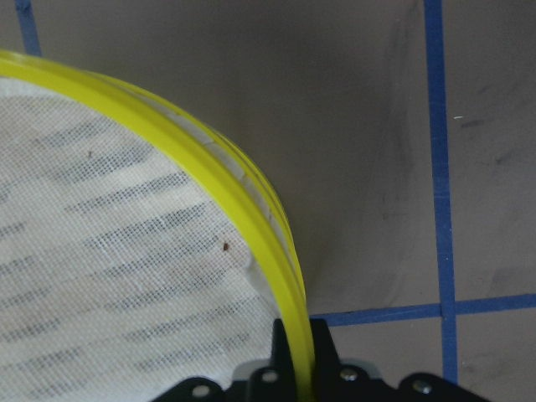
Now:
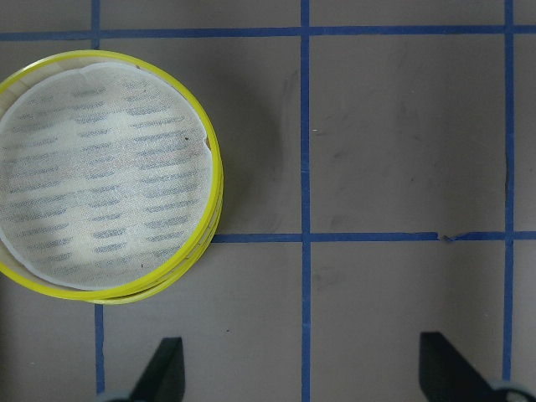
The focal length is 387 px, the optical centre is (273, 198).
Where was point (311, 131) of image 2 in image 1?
[452, 119]
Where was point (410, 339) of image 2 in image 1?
out of view
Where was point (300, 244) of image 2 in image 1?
[437, 320]
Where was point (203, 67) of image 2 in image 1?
[232, 19]
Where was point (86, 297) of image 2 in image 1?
out of view
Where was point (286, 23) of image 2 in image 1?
out of view
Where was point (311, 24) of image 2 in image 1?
out of view
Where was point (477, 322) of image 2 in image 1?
out of view
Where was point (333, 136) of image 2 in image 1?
[494, 124]
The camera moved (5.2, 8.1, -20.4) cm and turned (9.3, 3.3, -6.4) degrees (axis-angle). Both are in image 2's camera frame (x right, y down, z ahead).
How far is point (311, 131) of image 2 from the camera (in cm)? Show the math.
Match in image 1: (452, 119)
Lens distortion: small
Without the rotation = (452, 119) rotated by (-9.3, -3.3, 6.4) degrees = (427, 202)
Shift in x = 427 − 311 = 116 px
Pixels from centre = 427 − 273 = 154 px
Depth = (focal length × move right − pixels from centre × move ahead) / shift = (387 × 5.2 − 154 × (-20.4)) / 116 = (2012.4 − (-3141.6)) / 116 = 5154 / 116 = 44.4 cm
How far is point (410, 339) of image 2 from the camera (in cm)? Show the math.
Match in image 1: out of view, so can't triangulate
Depth ≈ 45.4 cm
